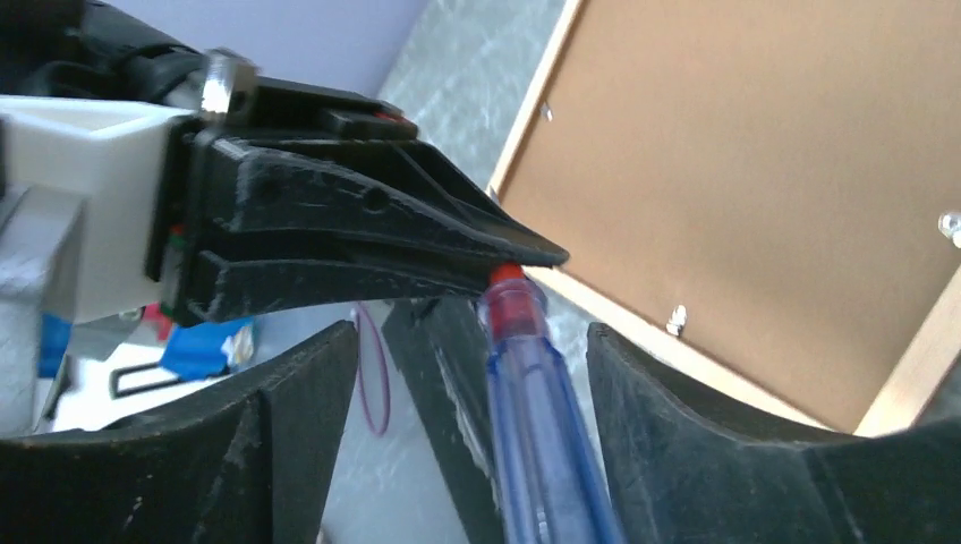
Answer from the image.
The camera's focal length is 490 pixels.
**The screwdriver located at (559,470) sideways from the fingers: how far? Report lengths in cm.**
The lateral offset of the screwdriver located at (559,470) from the gripper fingertips is 2.2 centimeters right.

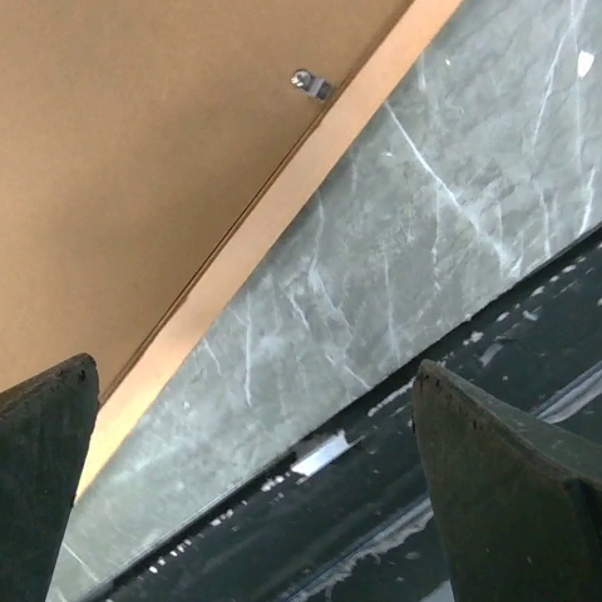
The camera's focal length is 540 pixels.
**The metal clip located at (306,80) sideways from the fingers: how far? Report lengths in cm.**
The lateral offset of the metal clip located at (306,80) from the gripper fingertips is 1.6 centimeters right.

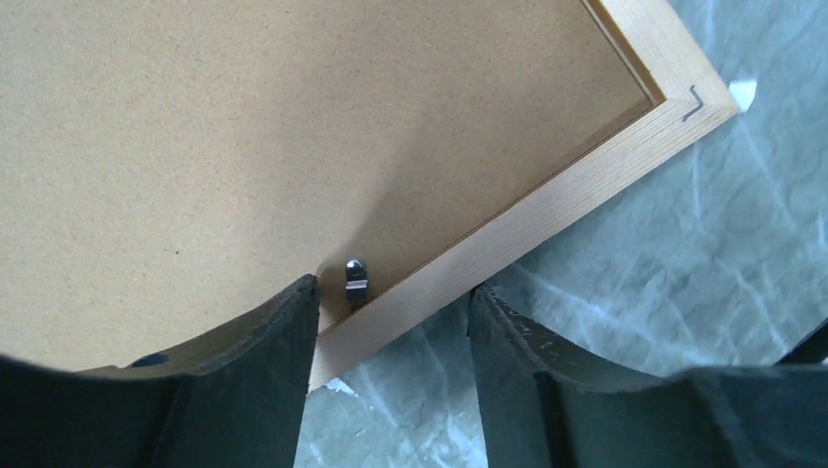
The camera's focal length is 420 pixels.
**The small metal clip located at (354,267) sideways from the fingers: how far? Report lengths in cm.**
The lateral offset of the small metal clip located at (354,267) from the gripper fingertips is 1.4 centimeters left.

